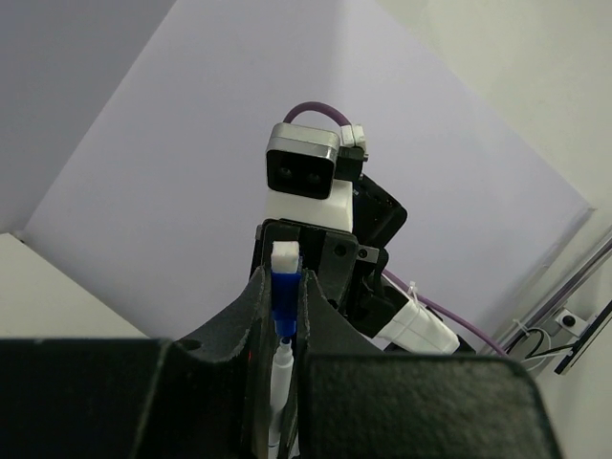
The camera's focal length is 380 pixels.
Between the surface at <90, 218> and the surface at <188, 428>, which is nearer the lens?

the surface at <188, 428>

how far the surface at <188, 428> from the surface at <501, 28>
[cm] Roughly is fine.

about 101 cm

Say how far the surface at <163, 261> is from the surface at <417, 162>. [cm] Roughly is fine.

about 62 cm

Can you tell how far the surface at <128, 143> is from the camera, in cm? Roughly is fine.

about 82 cm

